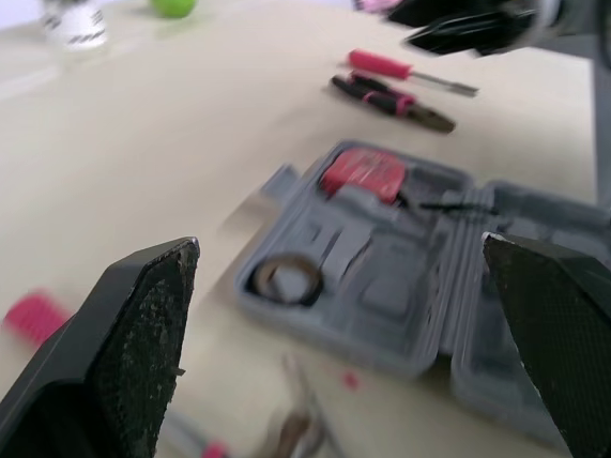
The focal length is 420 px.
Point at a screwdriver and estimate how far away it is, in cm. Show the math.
Pixel: (364, 61)
Opposite edges: (348, 56), (475, 94)
Size in pixels = √((475 - 348)² + (94 - 56)²) = 133 px
Real size ≈ 17.5 cm
Depth = focal length × real size / size in pixels = 420 × 17.5 / 133 = 55.3 cm
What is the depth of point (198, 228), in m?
0.315
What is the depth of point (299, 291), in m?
0.253
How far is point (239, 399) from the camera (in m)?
0.212
